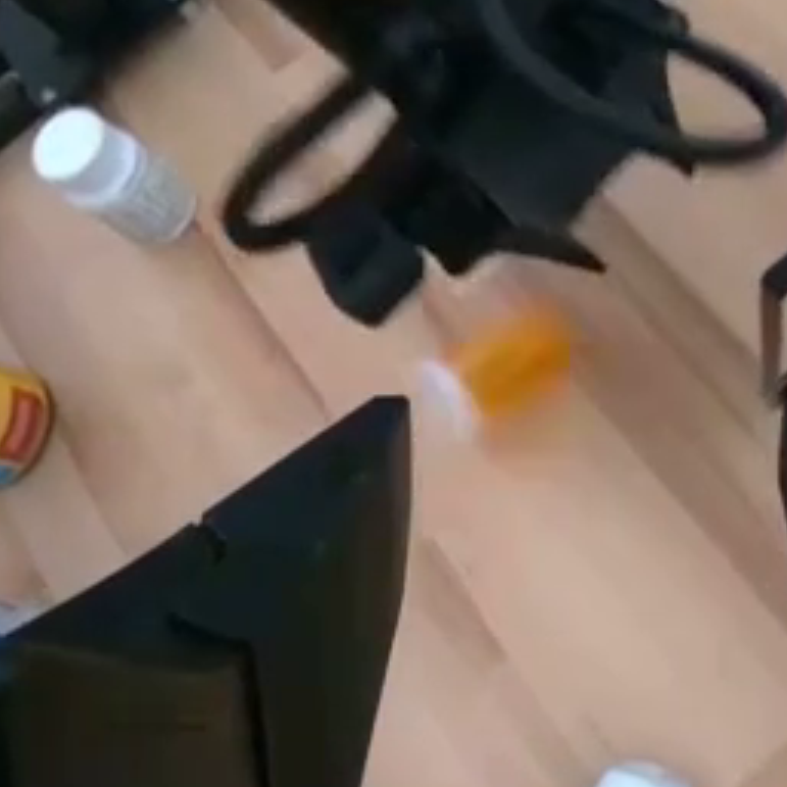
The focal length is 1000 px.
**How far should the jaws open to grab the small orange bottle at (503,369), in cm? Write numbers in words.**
four centimetres

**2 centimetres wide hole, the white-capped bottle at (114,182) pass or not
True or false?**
false

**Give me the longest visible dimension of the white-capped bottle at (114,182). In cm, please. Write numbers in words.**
ten centimetres

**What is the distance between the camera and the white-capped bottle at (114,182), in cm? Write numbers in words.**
fifty-five centimetres

